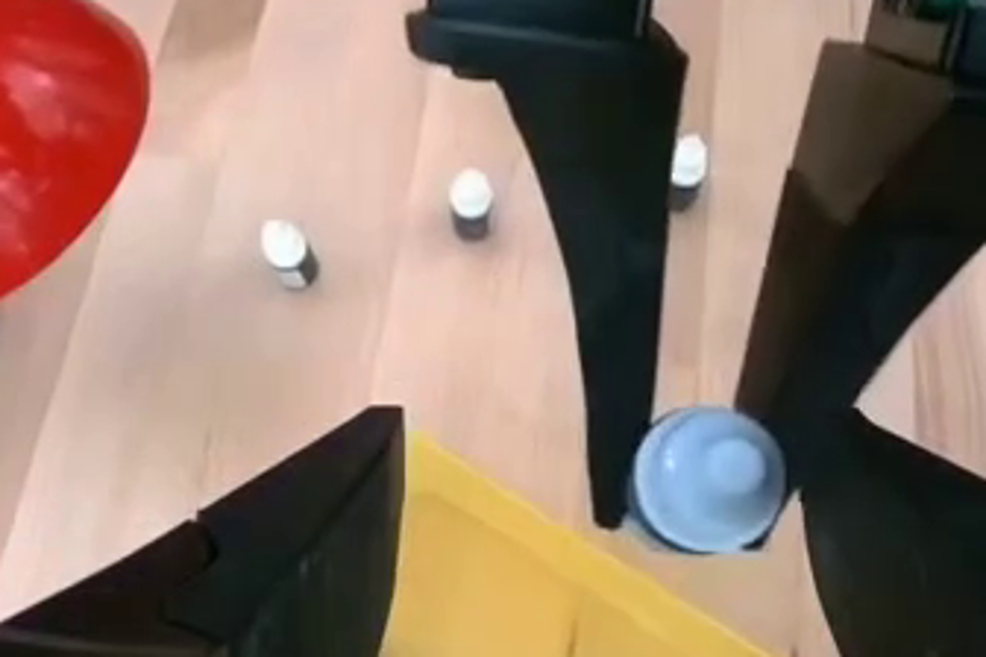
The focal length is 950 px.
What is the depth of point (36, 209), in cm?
26.4
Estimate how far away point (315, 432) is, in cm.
41.3
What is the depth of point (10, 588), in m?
0.388
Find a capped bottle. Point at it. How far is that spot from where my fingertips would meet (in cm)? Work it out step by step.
Where the fingertips would meet: pixel (581, 455), depth ≈ 11.0 cm
Capped bottle: pixel (708, 476), depth ≈ 11.7 cm
Ahead = object depth - fingertip depth = 11.7 - 11.0 = 0.7 cm
Right of the fingertips ≈ 1.6 cm
Down from the fingertips ≈ 0.4 cm
Straight-line distance = √(ahead² + right² + down²) = √(0.7² + 1.6² + 0.4²) = 1.8 cm
